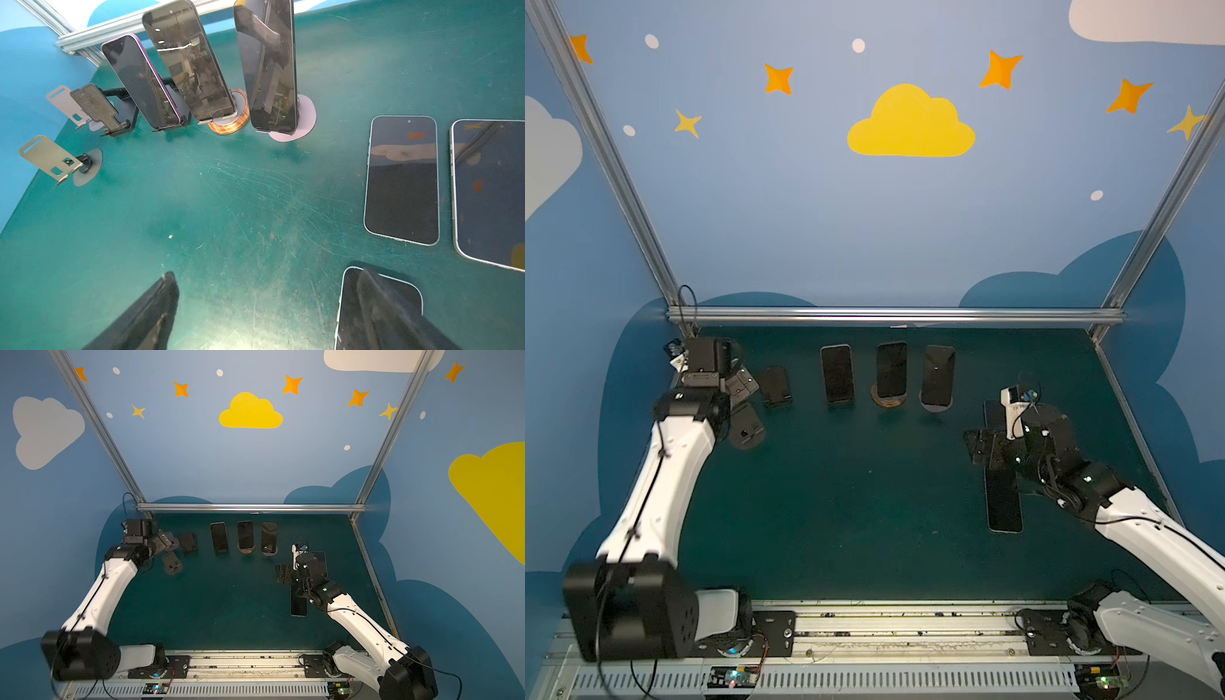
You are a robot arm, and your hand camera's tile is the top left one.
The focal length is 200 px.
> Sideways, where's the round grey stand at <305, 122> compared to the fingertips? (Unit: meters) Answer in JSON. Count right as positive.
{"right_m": 0.068}
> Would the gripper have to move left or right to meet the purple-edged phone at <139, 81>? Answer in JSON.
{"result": "left"}
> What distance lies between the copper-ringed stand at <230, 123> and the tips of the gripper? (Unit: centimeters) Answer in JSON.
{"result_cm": 29.5}
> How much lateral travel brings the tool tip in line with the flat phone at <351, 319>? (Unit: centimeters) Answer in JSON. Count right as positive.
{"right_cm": 9.2}
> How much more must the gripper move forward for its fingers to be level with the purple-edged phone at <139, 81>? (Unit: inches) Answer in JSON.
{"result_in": 12.2}
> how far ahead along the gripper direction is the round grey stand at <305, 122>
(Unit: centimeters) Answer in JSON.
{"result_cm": 25.3}
